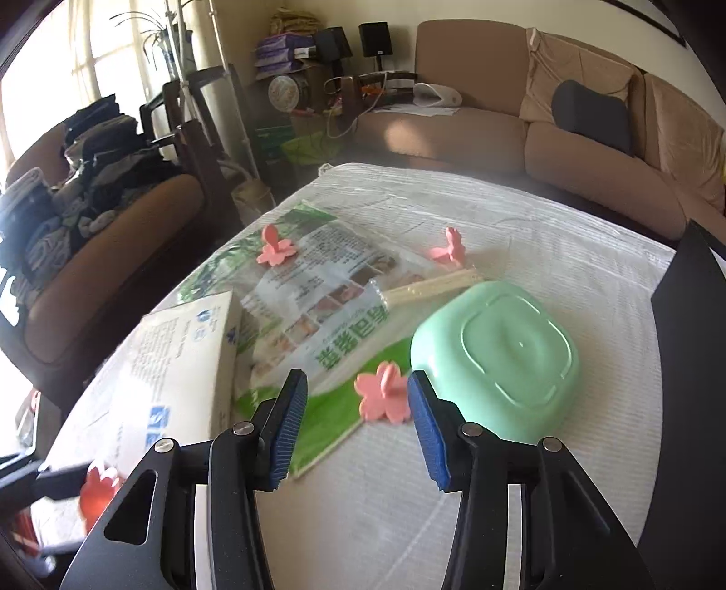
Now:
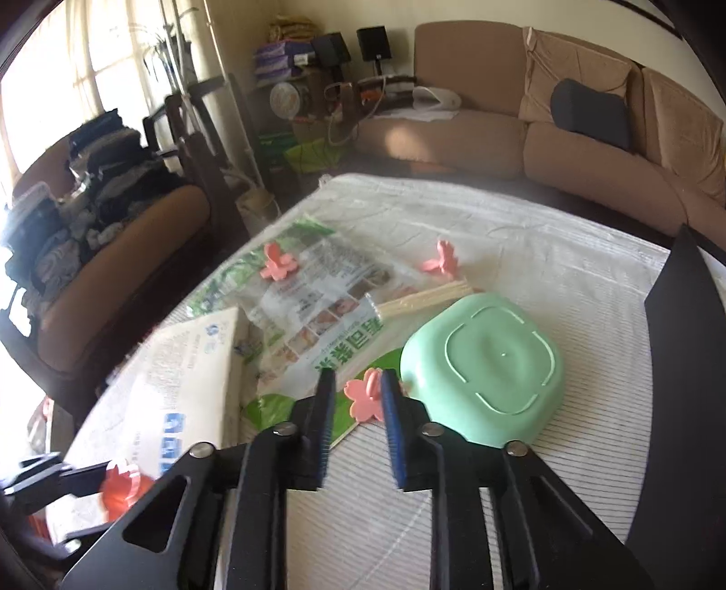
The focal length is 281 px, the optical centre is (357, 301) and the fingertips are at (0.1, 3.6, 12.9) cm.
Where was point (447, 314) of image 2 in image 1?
[461, 301]
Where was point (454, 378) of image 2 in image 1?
[473, 369]
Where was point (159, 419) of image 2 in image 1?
[143, 413]
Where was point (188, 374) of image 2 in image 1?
[175, 364]
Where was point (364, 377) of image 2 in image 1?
[377, 371]
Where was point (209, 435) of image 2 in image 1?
[196, 430]
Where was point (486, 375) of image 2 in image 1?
[505, 366]
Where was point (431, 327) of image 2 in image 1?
[444, 315]
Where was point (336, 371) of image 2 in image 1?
[338, 362]
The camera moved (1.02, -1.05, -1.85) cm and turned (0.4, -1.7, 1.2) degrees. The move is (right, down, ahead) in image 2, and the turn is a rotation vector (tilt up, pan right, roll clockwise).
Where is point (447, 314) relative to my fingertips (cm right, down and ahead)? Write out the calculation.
In image 1: (461, 301)
Lens distortion: small
Without the rotation = (461, 301) rotated by (-0.4, 1.7, -1.2) degrees = (471, 301)
Disparity in x = 471 - 447 = 24 px
Pixels from centre = 471 - 357 = 114 px
Depth = (focal length * move right - pixels from centre * move ahead) / disparity = (281 * 1.02 - 114 * (-1.85)) / 24 = (286.62 - (-210.9)) / 24 = 497.52 / 24 = 20.7 cm
Right of the camera ~ 7.0 cm
Down from the camera ~ 1.0 cm
From the fingertips = (right, down, depth) - fingertips = (7.0, 1.0, 20.7) - (0.1, 3.6, 12.9) = (6.9, -2.6, 7.8) cm
Is that point where the fingertips would close? no
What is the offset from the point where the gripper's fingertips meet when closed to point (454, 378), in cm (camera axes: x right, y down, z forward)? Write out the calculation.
In image 1: (473, 369)
Lens distortion: small
Without the rotation = (473, 369) rotated by (-0.4, 1.7, -1.2) degrees = (485, 369)
Disparity in x = 485 - 454 = 31 px
Pixels from centre = 485 - 357 = 128 px
Depth = (focal length * move right - pixels from centre * move ahead) / disparity = (281 * 1.02 - 128 * (-1.85)) / 31 = (286.62 - (-236.8)) / 31 = 523.42 / 31 = 16.9 cm
Right of the camera ~ 6.3 cm
Down from the camera ~ 5.0 cm
From the fingertips = (right, down, depth) - fingertips = (6.3, 5.0, 16.9) - (0.1, 3.6, 12.9) = (6.2, 1.4, 4.0) cm
Is that point where the fingertips would close? no
